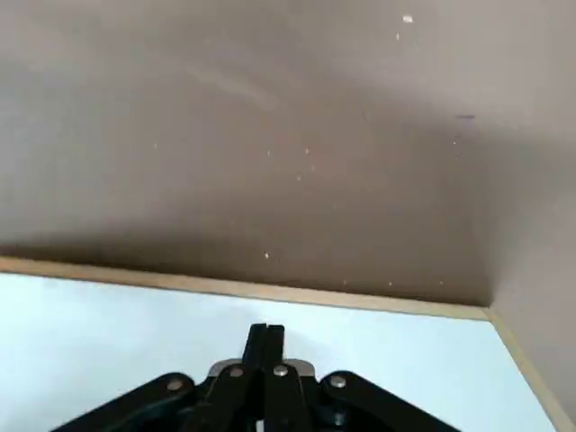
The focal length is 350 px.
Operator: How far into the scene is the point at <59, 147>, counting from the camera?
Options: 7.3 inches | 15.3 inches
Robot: 7.3 inches
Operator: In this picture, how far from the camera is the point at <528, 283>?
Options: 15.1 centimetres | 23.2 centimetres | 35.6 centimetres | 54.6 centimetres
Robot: 23.2 centimetres
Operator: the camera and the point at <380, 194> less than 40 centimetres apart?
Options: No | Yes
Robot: Yes
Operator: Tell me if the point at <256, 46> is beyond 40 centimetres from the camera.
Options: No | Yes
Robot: No
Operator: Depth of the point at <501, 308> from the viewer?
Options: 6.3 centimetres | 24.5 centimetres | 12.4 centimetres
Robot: 24.5 centimetres
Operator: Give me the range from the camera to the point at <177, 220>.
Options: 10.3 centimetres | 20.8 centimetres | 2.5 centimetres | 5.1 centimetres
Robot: 20.8 centimetres
